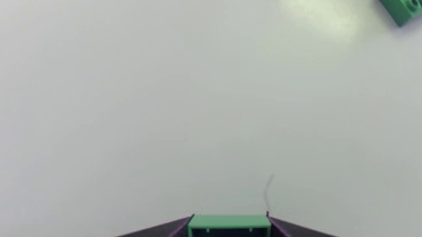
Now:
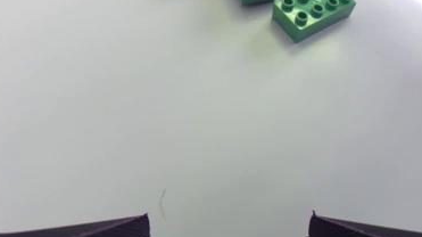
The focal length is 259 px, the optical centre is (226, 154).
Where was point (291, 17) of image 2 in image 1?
[403, 1]
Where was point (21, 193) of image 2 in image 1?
[49, 178]
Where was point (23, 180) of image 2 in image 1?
[52, 161]
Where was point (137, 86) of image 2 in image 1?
[230, 44]
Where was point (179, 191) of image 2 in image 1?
[290, 179]
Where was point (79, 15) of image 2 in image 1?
out of view
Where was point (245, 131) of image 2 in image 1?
[361, 113]
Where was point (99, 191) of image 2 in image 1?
[177, 178]
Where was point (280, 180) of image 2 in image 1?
[392, 169]
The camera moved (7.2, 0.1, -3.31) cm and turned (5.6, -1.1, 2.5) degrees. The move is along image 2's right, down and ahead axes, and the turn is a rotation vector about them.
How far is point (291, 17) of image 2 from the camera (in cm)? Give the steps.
Same point in image 1: (403, 1)
Lens distortion: too large to triangulate
Estimated depth ≈ 16.4 cm
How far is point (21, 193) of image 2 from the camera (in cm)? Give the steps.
Same point in image 1: (49, 178)
Lens distortion: too large to triangulate
Estimated depth ≈ 18.6 cm
